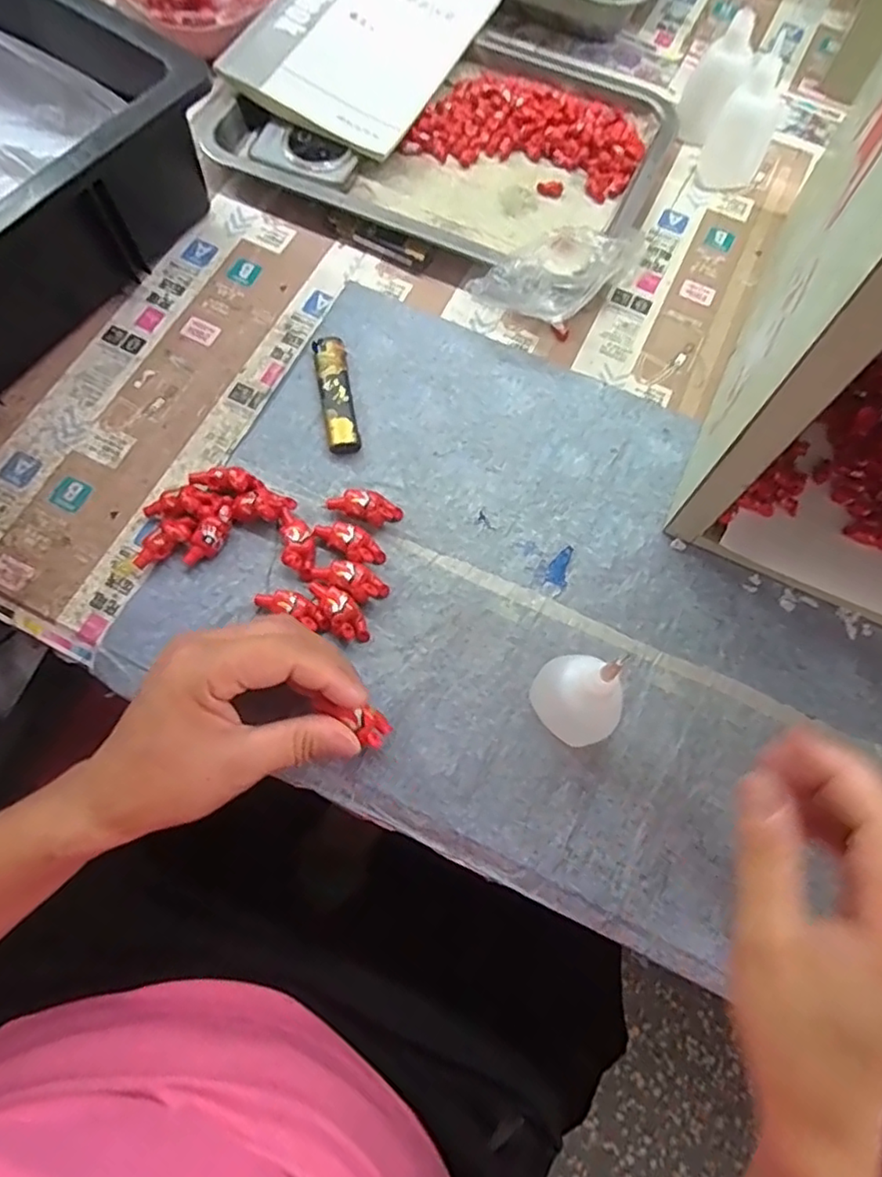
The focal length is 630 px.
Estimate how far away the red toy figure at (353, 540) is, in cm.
36.3
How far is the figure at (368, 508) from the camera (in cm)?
37.1
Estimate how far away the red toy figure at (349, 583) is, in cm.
35.5
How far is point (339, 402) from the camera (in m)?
0.391
